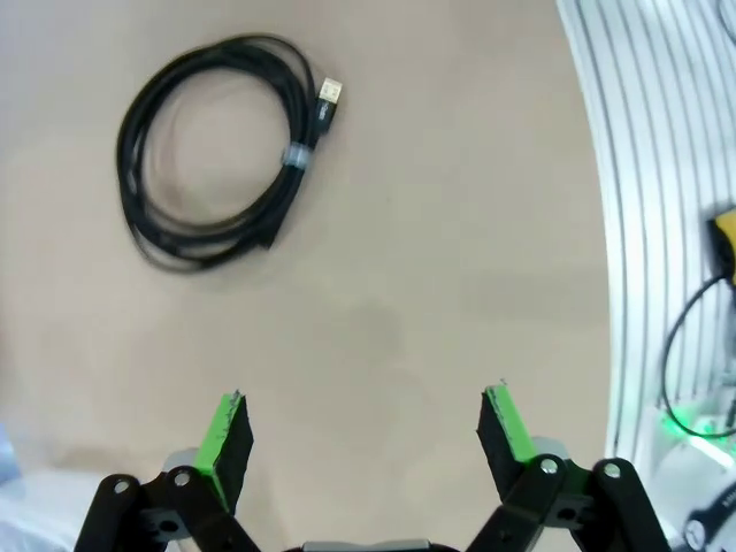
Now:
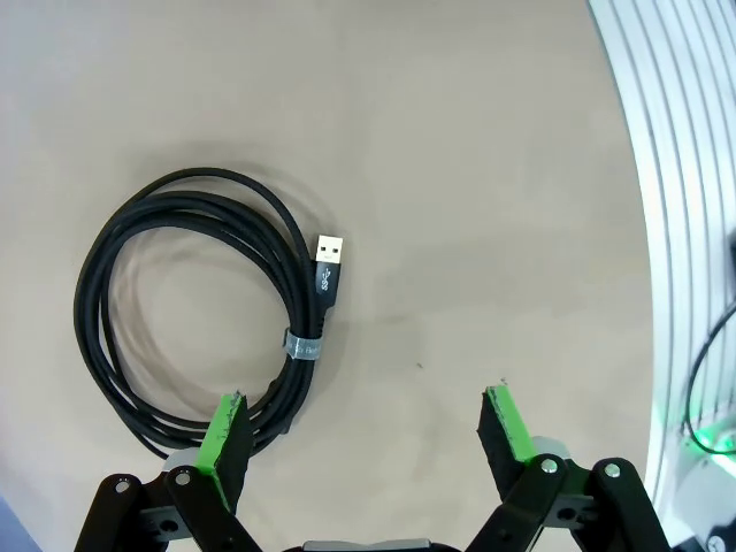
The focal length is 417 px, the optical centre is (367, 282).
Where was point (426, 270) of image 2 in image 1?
[402, 120]
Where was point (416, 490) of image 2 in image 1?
[374, 333]
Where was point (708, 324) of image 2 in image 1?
[685, 295]
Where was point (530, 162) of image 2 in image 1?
[491, 55]
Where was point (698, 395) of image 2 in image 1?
[675, 371]
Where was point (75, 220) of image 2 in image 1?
[140, 69]
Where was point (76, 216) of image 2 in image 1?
[142, 67]
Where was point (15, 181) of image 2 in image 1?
[97, 43]
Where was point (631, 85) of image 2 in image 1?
[611, 65]
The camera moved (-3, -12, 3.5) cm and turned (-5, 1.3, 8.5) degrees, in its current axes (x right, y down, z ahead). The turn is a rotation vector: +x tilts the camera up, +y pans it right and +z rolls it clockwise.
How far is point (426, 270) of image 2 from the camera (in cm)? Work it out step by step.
In image 1: (402, 120)
Lens distortion: too large to triangulate
Depth: about 20.6 cm
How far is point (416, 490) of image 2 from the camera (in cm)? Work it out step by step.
In image 1: (374, 333)
Lens distortion: too large to triangulate
Depth: about 23.7 cm
